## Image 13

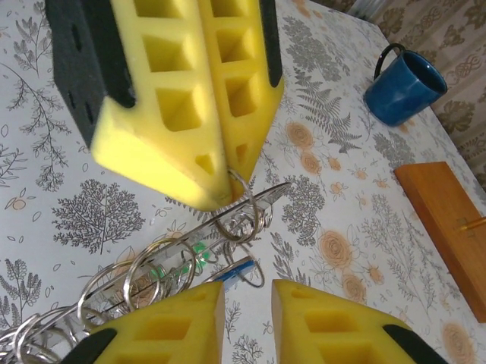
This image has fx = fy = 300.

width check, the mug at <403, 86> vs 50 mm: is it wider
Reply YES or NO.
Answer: YES
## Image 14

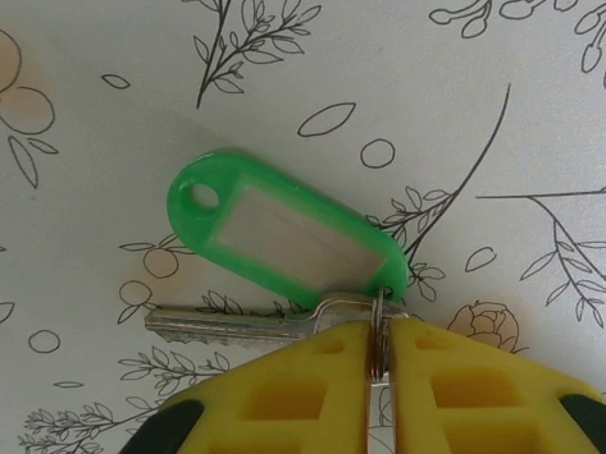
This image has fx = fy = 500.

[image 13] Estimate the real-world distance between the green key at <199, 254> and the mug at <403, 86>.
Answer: Roughly 380 mm.
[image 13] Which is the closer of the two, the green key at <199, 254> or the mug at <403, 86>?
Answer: The green key, I think.
